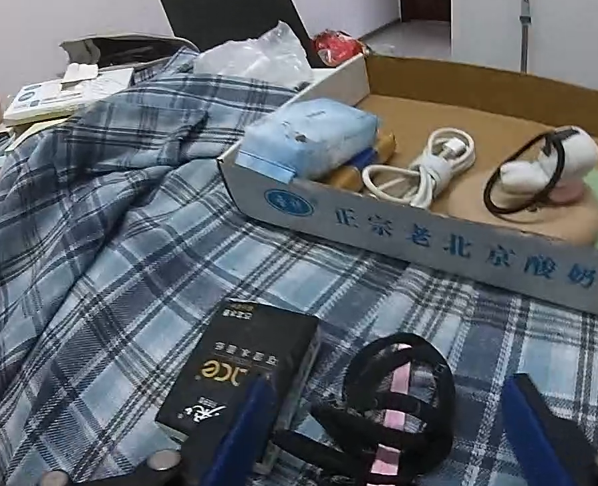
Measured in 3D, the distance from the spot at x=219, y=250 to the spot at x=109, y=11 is 171.6cm.
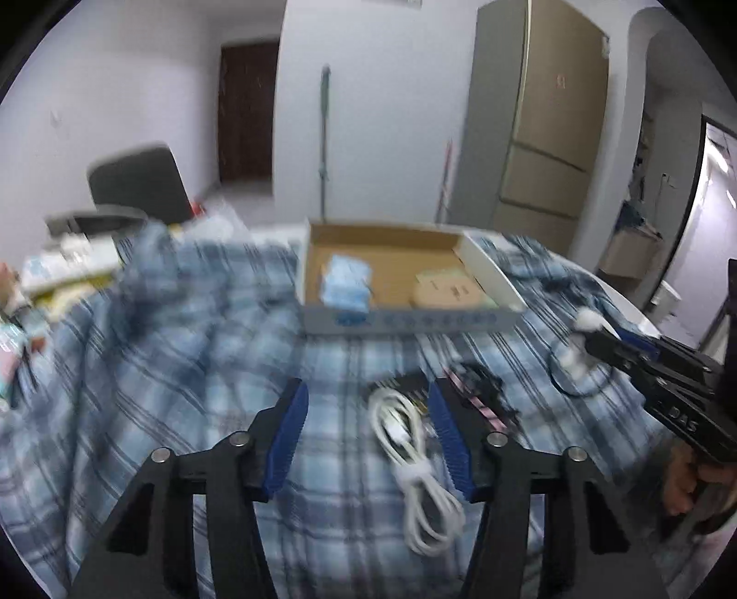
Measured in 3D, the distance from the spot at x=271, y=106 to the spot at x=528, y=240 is 375.2cm.
